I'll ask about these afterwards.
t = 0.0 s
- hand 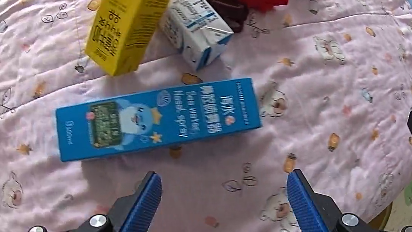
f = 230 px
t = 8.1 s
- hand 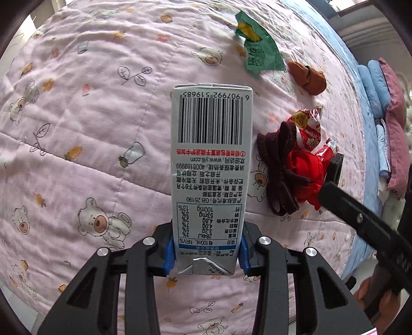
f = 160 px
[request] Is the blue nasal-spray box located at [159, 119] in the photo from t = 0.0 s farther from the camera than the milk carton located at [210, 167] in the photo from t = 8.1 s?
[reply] Yes.
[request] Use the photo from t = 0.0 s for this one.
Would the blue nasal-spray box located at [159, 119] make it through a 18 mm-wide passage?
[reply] No.
